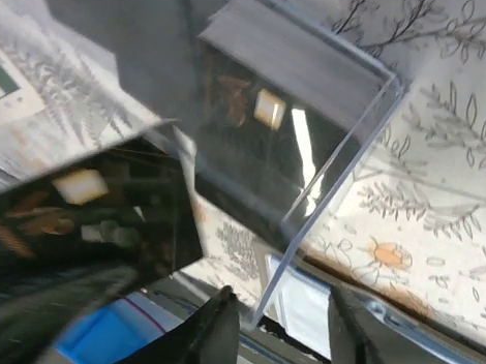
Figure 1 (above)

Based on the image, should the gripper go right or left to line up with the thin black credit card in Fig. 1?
left
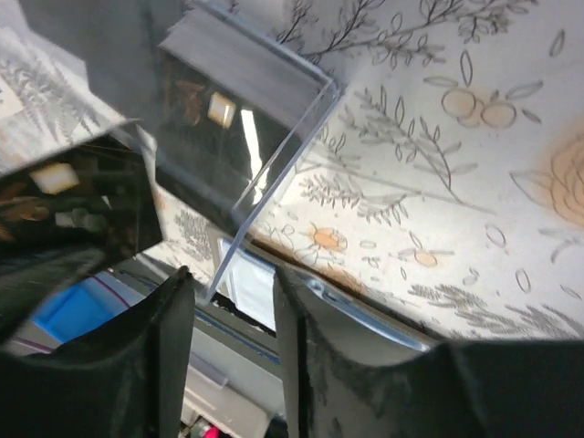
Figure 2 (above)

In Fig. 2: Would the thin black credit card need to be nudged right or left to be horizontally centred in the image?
right
